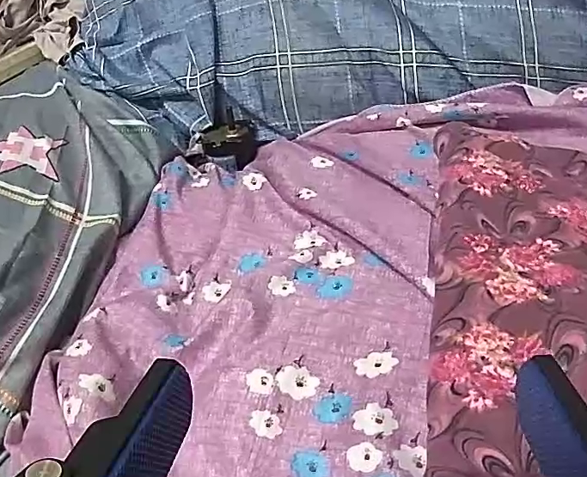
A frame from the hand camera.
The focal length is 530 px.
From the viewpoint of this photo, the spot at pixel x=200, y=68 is 63.5 centimeters away.
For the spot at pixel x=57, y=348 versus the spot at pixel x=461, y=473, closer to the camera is the spot at pixel x=461, y=473.
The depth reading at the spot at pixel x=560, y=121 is 49.7 centimeters.
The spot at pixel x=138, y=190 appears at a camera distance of 56.0 centimeters.
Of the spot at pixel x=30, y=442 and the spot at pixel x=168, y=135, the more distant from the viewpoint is the spot at pixel x=168, y=135.
